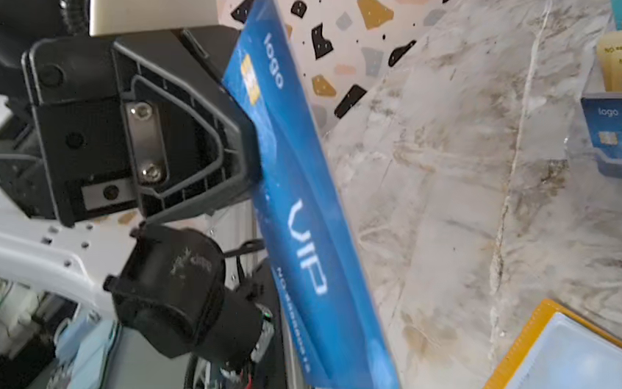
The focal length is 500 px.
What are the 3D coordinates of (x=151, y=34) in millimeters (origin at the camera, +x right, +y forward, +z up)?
(-57, 179, 54)

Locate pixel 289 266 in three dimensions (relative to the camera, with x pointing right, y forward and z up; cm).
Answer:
(-0.5, 13.0, -1.7)

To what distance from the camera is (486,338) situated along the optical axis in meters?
0.32

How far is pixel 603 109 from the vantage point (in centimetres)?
27.7

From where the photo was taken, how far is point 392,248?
43.6cm

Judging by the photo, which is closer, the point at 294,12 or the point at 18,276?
the point at 18,276

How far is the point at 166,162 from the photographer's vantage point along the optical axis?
7.14 inches

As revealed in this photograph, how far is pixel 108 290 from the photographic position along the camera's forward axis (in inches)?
16.12

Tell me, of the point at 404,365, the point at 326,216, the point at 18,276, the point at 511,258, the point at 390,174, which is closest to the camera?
the point at 326,216

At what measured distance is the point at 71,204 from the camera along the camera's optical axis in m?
0.20

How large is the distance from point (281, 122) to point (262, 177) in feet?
0.08

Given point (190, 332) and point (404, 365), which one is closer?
point (404, 365)

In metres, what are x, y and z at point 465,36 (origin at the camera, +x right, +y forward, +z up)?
(0.176, 0.539, 0.168)

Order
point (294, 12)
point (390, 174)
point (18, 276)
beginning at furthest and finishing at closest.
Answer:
point (294, 12), point (390, 174), point (18, 276)

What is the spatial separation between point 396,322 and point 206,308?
16.8 centimetres

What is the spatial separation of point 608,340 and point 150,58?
0.26 metres

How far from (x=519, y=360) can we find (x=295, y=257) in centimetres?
21.6

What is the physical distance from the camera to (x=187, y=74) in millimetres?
156

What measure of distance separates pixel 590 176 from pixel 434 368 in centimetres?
16.0

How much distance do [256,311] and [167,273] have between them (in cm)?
10.1

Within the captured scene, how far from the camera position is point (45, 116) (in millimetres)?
182

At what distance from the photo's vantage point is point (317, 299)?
11.7 cm

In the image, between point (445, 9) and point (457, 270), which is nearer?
point (457, 270)
